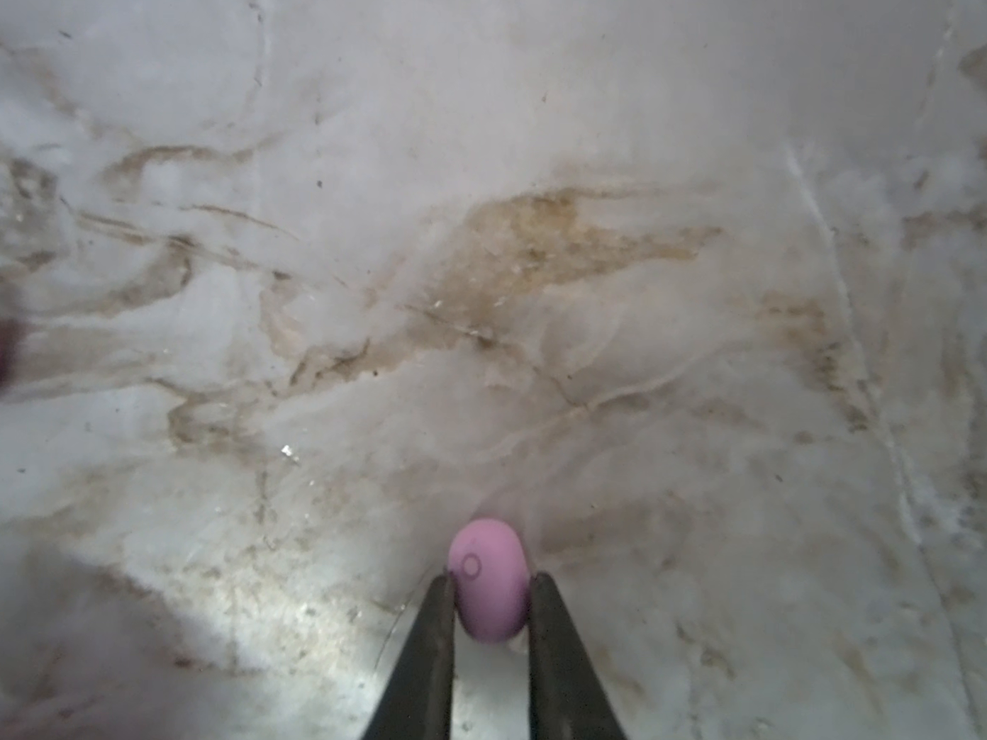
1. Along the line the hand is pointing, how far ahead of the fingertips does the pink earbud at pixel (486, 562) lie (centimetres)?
Approximately 0.5 cm.
